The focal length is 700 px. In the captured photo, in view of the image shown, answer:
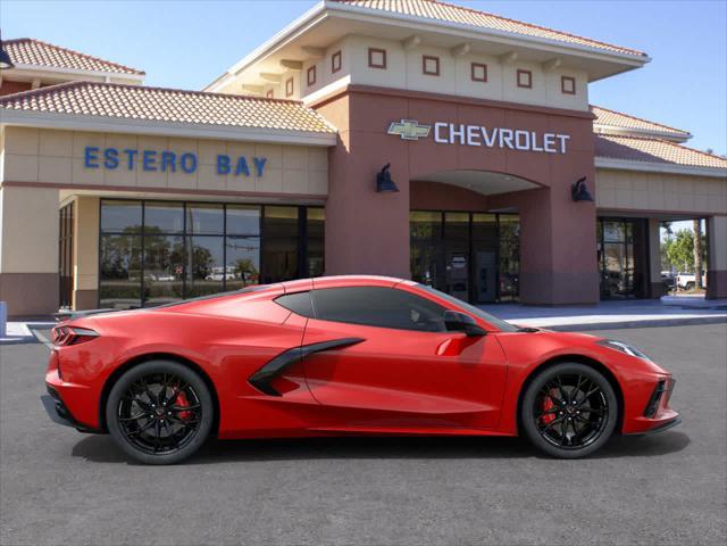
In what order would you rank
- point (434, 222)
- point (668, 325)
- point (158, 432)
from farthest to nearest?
1. point (434, 222)
2. point (668, 325)
3. point (158, 432)

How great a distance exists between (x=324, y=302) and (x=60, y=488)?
6.97ft

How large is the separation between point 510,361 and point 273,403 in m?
1.71

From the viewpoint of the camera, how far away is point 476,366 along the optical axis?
4938 millimetres

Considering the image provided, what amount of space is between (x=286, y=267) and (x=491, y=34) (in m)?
10.0

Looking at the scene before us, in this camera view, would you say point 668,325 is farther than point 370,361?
Yes

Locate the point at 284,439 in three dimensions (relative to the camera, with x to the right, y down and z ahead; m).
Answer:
(-0.64, 1.35, 5.63)

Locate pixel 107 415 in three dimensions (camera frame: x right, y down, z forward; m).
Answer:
(-1.76, 0.98, 4.78)

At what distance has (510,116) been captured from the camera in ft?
75.5

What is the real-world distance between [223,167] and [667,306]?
1628cm

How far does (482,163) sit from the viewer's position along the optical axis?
22.4 m

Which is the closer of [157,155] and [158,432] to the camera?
[158,432]

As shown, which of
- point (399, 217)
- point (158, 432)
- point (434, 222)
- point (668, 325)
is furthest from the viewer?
point (434, 222)

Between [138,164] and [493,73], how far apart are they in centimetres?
1171

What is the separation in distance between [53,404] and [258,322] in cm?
157

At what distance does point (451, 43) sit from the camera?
71.4 feet

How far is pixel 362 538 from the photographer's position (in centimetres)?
348

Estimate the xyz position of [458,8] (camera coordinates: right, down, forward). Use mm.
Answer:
(3464, -9645, 25406)

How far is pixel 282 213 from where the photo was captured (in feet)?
78.2

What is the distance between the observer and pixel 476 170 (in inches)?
886

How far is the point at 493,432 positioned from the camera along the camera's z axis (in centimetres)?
497

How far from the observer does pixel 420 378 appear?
4.91 m

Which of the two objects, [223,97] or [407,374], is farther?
[223,97]
